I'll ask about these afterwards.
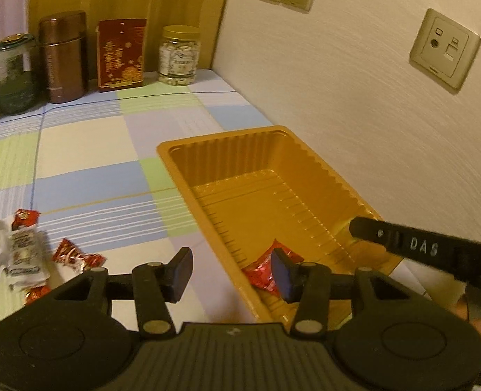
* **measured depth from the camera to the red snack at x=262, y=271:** 26.4 centimeters
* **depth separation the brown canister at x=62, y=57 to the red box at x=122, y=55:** 7.8 centimeters
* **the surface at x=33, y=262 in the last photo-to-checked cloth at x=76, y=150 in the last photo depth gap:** 16.6 centimeters
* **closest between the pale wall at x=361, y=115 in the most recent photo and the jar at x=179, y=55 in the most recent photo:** the pale wall
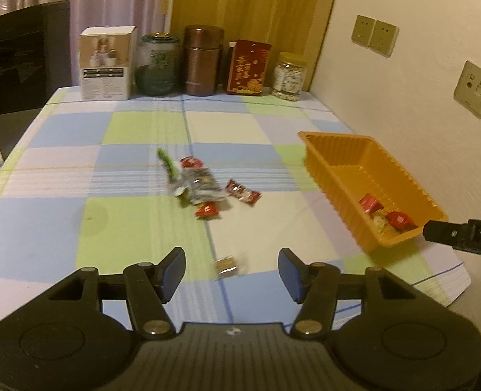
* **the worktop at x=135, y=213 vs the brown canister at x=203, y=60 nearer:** the worktop
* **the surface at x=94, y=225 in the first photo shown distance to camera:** 27.5 centimeters
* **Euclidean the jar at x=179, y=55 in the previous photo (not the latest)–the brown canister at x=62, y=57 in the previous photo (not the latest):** 26.4 centimeters
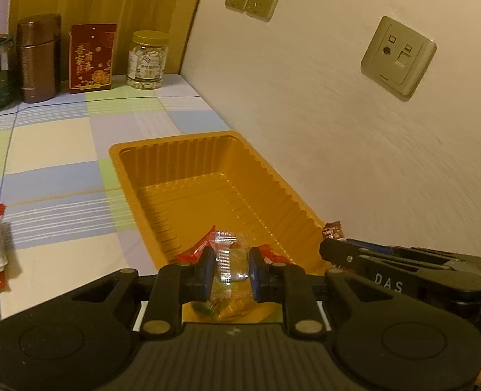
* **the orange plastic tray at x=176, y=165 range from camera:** 37.7 centimeters
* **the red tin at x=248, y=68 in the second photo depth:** 66.7 centimeters
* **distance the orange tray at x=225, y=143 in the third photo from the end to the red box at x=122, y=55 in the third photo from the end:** 34.4 centimeters
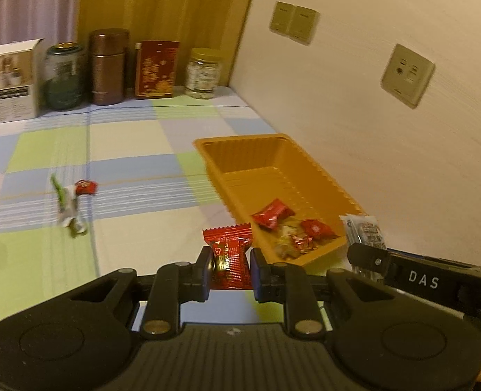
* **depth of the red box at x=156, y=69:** 59.9 centimeters
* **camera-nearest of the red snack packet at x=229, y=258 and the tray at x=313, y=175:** the red snack packet
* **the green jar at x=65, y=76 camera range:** 47.2 centimeters
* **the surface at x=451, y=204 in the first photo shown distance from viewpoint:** 26.2 centimeters
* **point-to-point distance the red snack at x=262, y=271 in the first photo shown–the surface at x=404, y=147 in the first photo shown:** 25.9 centimeters
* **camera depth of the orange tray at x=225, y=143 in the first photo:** 34.7 centimeters
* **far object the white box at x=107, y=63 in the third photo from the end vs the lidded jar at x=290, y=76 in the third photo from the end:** the lidded jar
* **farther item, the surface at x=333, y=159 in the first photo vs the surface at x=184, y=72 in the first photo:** the surface at x=184, y=72 in the first photo
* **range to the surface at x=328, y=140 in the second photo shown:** 48.7 centimeters
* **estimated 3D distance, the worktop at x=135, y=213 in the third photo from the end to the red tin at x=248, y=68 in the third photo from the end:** 52.8 centimeters
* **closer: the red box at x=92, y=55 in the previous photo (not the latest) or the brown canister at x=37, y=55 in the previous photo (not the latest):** the brown canister
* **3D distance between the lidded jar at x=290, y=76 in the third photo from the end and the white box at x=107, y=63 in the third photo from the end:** 51.5 centimeters
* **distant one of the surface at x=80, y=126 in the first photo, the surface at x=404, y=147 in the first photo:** the surface at x=80, y=126 in the first photo
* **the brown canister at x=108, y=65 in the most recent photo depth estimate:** 52.3 centimeters
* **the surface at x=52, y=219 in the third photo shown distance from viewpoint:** 27.2 centimeters
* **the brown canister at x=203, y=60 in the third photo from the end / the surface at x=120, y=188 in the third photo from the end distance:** 43.0 centimeters
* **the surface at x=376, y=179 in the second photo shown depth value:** 50.8 centimeters
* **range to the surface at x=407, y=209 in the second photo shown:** 43.6 centimeters
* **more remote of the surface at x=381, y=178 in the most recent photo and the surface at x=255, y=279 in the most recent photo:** the surface at x=381, y=178 in the most recent photo
